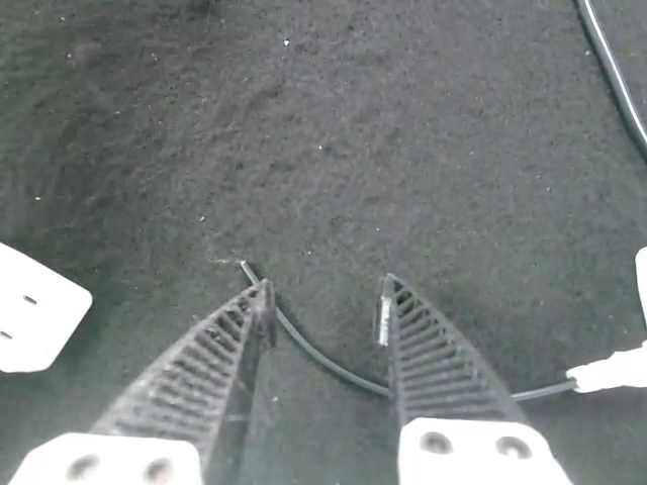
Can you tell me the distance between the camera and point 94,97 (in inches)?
6.88

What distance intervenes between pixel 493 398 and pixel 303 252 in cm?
9.0

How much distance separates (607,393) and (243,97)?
6.64 inches

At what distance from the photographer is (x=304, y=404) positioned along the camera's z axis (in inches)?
6.07

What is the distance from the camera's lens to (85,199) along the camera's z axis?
167mm

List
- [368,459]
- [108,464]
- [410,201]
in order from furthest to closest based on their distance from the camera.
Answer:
[410,201] → [368,459] → [108,464]

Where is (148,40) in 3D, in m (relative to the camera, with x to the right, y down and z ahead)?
(-0.066, -0.076, 0.181)

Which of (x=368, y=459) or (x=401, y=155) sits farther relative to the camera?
(x=401, y=155)

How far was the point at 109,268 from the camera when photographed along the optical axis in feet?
0.53

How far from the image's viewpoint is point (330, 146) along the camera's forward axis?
175 millimetres

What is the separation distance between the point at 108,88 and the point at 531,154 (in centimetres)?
16.4

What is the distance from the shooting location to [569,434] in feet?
0.51

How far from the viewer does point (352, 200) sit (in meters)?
0.17

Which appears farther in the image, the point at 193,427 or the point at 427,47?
the point at 427,47

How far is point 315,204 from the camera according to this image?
16.9cm

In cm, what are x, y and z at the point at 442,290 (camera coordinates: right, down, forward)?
(4.4, 2.0, 16.4)

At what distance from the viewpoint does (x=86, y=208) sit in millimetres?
166

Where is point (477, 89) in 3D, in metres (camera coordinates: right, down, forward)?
(0.063, -0.058, 0.183)

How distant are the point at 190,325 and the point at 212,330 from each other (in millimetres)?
57

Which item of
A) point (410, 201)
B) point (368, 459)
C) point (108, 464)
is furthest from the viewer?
point (410, 201)

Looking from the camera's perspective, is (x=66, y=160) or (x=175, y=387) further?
(x=66, y=160)

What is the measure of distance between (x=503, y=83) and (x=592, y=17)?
5.2cm

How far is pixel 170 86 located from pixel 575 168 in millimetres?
159
